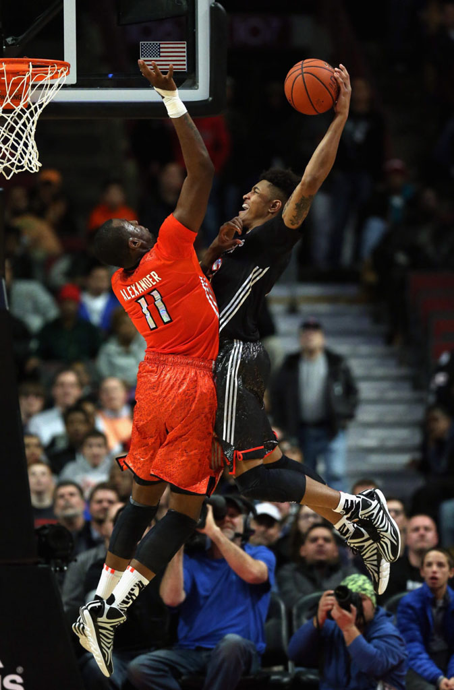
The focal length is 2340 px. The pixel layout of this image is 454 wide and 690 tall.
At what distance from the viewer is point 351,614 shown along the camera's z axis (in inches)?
578

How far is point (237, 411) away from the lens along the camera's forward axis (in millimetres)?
12555

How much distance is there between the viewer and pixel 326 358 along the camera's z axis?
2494 centimetres

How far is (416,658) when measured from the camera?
15.4 m

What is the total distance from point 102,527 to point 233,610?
240cm

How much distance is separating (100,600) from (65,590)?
3.97 metres

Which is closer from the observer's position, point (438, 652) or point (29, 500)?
point (29, 500)

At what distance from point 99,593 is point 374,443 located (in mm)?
15065

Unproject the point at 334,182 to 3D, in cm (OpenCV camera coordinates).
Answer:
(146, -219, 3159)

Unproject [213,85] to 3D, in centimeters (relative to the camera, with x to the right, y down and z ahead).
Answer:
(-8, -151, 1362)

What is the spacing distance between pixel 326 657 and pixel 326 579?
2140 mm

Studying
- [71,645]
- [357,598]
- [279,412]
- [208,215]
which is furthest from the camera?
[208,215]

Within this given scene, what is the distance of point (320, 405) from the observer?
24.7 m

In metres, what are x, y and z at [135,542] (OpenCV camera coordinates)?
(-0.49, 1.07, 12.73)

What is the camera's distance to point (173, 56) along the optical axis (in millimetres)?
13664

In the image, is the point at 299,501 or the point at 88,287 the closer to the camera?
the point at 299,501

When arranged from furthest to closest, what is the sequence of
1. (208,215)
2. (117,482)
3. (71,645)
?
1. (208,215)
2. (117,482)
3. (71,645)

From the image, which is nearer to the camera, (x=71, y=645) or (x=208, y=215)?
(x=71, y=645)

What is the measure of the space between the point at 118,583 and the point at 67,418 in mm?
10053

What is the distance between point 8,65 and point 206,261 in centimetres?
156

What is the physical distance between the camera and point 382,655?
14.7 m

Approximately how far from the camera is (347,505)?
12836 mm

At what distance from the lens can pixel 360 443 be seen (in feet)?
90.6
